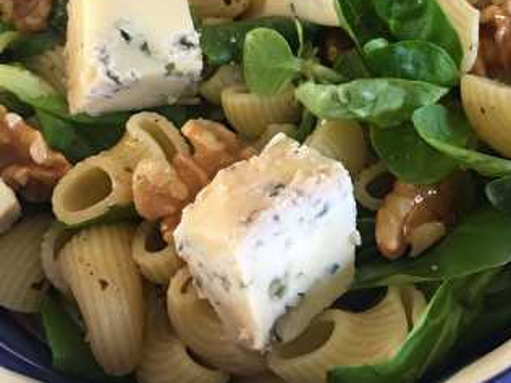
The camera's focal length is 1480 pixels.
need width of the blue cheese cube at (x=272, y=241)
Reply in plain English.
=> A grasp on the blue cheese cube at (x=272, y=241) requires a jaw opening of about 1.0 in.
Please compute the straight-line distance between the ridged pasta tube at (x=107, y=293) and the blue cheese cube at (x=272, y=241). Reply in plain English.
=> The actual distance between the ridged pasta tube at (x=107, y=293) and the blue cheese cube at (x=272, y=241) is close to 1.3 in.
